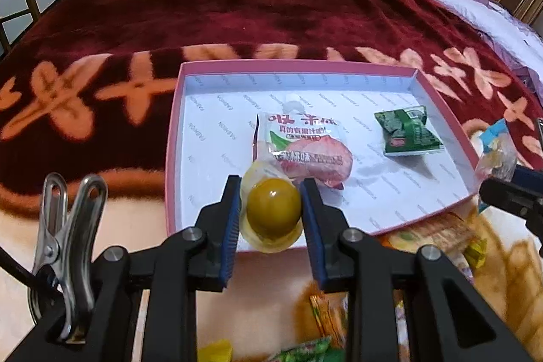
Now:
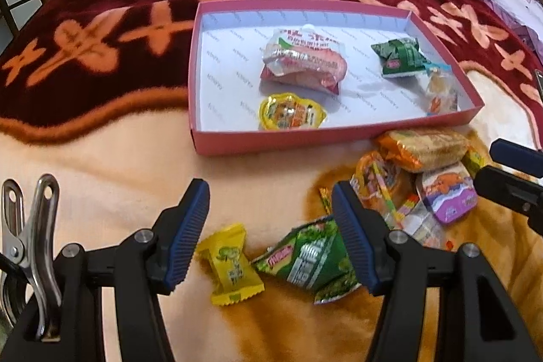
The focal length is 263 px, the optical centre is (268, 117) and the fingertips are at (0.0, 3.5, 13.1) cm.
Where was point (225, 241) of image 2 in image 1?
[212, 356]
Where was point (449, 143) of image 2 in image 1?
[452, 243]
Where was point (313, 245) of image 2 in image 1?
out of view
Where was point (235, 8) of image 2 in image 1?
[223, 70]
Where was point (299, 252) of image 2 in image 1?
out of view
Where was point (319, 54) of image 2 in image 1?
[319, 147]
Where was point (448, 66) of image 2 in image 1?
[453, 135]
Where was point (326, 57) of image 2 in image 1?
[328, 149]
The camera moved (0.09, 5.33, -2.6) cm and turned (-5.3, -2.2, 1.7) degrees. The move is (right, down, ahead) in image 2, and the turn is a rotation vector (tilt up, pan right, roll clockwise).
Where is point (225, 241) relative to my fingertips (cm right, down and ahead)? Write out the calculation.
Match in image 1: (212, 356)
Lens distortion: too large to triangulate
Depth: about 13.6 cm
Right of the camera: about -2.5 cm
Down from the camera: about 7.0 cm
Offset = (right, down, depth) - fingertips = (-2.5, 7.0, 13.6) - (0.0, 3.5, 13.1) = (-2.5, 3.5, 0.5) cm
Between the fingers? no
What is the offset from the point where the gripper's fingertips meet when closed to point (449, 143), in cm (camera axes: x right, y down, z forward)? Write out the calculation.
Match in image 1: (452, 243)
Lens distortion: too large to triangulate
Depth: about 16.7 cm
Right of the camera: about 13.9 cm
Down from the camera: about 2.0 cm
Offset = (right, down, depth) - fingertips = (13.9, 2.0, 16.7) - (0.0, 3.5, 13.1) = (13.9, -1.5, 3.6) cm
Between the fingers? no
